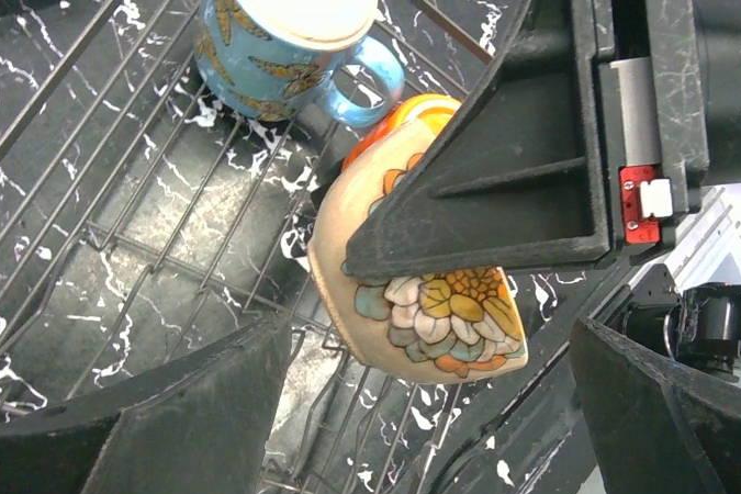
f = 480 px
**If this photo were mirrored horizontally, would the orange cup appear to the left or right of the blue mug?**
Left.

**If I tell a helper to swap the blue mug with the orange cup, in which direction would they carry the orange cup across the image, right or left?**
Left.

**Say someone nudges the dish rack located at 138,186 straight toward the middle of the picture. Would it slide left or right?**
Right.

